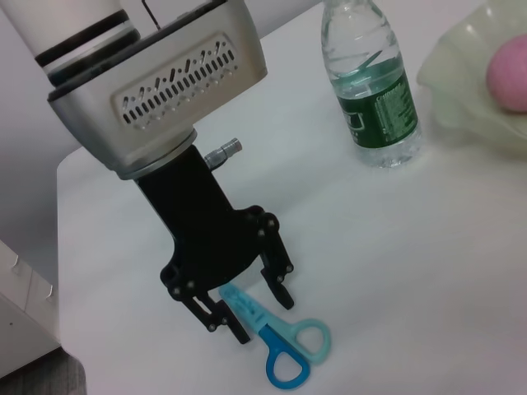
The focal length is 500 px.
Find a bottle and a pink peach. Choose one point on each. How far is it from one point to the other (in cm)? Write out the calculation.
Bottle: pixel (370, 91), depth ≈ 40.0 cm
Pink peach: pixel (510, 74), depth ≈ 40.4 cm
Gap in the image plane ≈ 11.3 cm
Depth gap = 40.4 − 40.0 = 0.4 cm
Distance = √(gap in the image plane² + depth gap²) = √(11.3² + 0.4²) = 11.3 cm
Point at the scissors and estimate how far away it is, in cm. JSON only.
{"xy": [284, 346], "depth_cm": 35.5}
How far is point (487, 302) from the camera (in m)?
0.325
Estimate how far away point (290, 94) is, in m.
0.631
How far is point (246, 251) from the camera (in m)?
0.335
